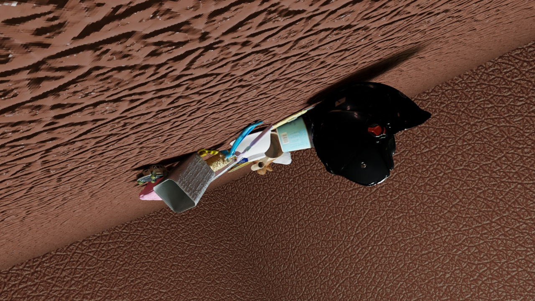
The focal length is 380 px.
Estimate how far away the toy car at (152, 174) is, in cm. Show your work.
Edges: (137, 184), (166, 167)
Real size across the line of sight ≈ 7.3 cm
Size in the image = √((166 − 137)² + (184 − 167)²) = 34 px
Distance from the camera = focal length × real size ÷ size in the image = 380 × 7.3 ÷ 34 = 81.6 cm
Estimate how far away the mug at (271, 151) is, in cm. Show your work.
Edges: (277, 135), (257, 172)
Real size across the line of sight ≈ 13.3 cm
Size in the image = √((277 − 257)² + (172 − 135)²) = 42 px
Distance from the camera = focal length × real size ÷ size in the image = 380 × 13.3 ÷ 42 = 120.3 cm
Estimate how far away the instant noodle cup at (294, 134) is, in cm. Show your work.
Edges: (298, 117), (310, 148)
Real size across the line of sight ≈ 9.7 cm
Size in the image = √((310 − 298)² + (148 − 117)²) = 33 px
Distance from the camera = focal length × real size ÷ size in the image = 380 × 9.7 ÷ 33 = 111.7 cm
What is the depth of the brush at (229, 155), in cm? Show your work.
Edges: (198, 154), (263, 121)
Real size across the line of sight ≈ 18.1 cm
Size in the image = √((263 − 198)² + (154 − 121)²) = 73 px
Distance from the camera = focal length × real size ÷ size in the image = 380 × 18.1 ÷ 73 = 94.2 cm
